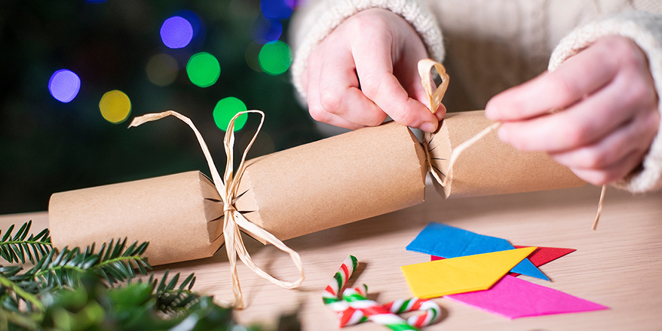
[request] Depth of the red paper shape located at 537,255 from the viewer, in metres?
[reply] roughly 0.256 metres
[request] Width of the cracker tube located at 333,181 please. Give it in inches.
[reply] roughly 1.9 inches
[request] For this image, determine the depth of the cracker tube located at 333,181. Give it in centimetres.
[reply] roughly 26.2 centimetres
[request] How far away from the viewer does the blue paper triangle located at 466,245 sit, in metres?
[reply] roughly 0.272 metres
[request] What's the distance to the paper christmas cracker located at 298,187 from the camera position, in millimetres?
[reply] roughly 260 millimetres
